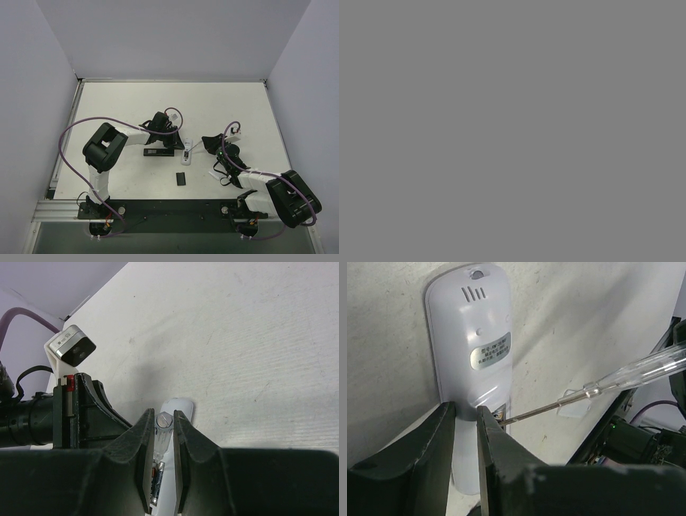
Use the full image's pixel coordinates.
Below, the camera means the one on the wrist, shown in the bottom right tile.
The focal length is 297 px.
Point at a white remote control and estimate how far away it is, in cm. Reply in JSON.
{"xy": [469, 335], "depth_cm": 12.8}
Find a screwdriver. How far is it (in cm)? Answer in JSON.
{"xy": [642, 370], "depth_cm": 15.0}
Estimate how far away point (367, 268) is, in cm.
10.4
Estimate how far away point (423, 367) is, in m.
0.140
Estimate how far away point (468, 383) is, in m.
0.142
